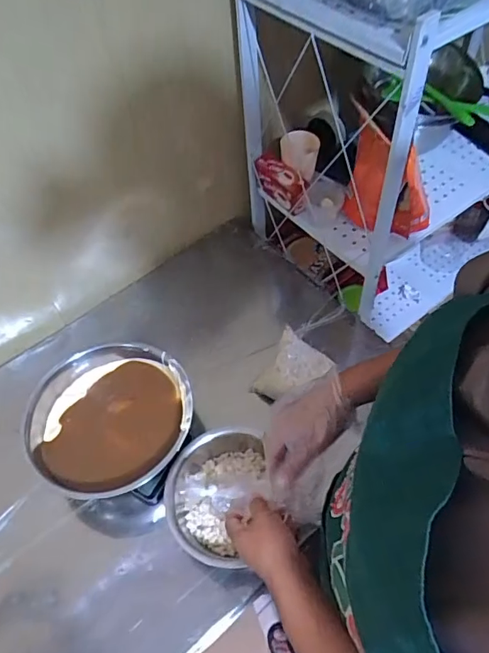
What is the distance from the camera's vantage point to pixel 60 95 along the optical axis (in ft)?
2.230

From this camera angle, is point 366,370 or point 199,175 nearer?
point 366,370

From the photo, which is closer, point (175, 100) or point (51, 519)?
point (51, 519)

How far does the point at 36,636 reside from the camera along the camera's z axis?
680 mm

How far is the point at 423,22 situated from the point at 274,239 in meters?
0.653

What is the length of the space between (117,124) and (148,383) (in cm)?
42.9

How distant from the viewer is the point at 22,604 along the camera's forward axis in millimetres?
700

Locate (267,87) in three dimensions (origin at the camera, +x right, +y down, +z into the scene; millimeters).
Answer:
(45, -466, 947)

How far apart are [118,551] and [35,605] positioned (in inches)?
5.13

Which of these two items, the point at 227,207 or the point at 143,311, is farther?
the point at 227,207

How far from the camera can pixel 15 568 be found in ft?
2.365

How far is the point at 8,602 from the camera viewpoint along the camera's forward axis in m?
0.699

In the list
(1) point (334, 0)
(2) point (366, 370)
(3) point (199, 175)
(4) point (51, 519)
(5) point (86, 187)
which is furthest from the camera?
(3) point (199, 175)

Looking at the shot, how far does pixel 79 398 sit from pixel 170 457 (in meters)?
0.207

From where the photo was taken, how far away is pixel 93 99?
712 mm

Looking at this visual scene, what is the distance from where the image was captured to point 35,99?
0.686 m

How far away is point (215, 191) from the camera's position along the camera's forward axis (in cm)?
110.2

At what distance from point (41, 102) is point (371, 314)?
2.862 ft

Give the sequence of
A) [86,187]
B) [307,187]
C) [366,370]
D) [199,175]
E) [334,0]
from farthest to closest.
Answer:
1. [199,175]
2. [307,187]
3. [86,187]
4. [334,0]
5. [366,370]

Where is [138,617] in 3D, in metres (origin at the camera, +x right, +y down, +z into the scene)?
(-0.152, 0.417, 0.698)

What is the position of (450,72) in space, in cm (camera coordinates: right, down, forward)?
(40.0, -49.1, 94.2)

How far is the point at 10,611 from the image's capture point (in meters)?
0.695

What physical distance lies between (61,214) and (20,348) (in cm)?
28.9
